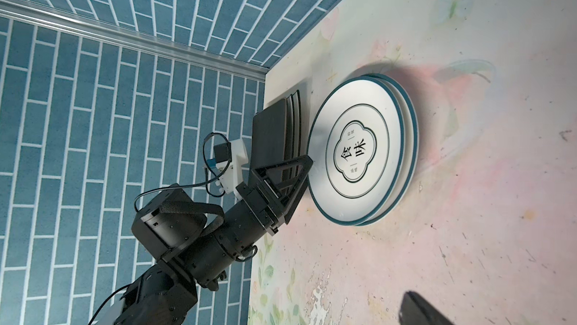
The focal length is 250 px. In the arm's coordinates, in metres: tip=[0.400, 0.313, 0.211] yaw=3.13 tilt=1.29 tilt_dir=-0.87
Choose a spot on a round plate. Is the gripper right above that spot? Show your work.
Round plate: pixel (356, 136)
Where the gripper would land: (536, 285)
Offset right in the image ≈ -0.135 m
Offset up in the image ≈ 0.164 m
Image right, in the arm's axes = (cos(yaw), sin(yaw)) = (cos(3.13), sin(3.13)) = (-1.000, 0.012)
Image up, in the arm's axes = (-sin(yaw), cos(yaw)) = (-0.012, -1.000)
Move = offset right * image right + offset up * image up = -0.135 * (-1.000, 0.012) + 0.164 * (-0.012, -1.000) = (0.133, -0.166) m
New position = tip + move = (0.400, 0.313) + (0.133, -0.166) = (0.533, 0.147) m
Length of the move = sqrt(0.133^2 + (-0.166)^2) = 0.213 m
Lined up (within 0.02 m)? 0.213 >= 0.02, so no
